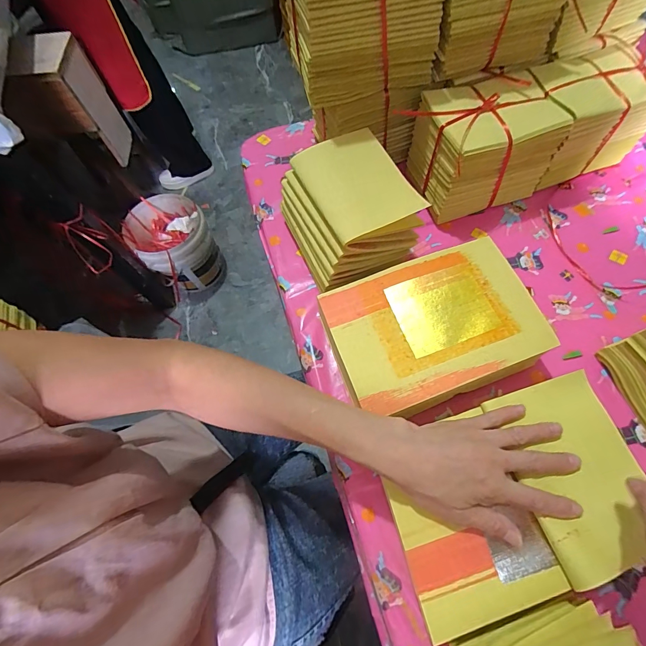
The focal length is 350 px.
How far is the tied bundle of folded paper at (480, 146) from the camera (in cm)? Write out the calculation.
Opposite edges: (412, 136), (568, 135)
Actual size ≈ 22.6 cm
Apparent size = √((568 − 412)² + (136 − 135)²) = 156 px
Distance = focal length × actual size / apparent size = 350 × 22.6 / 156 = 50.7 cm
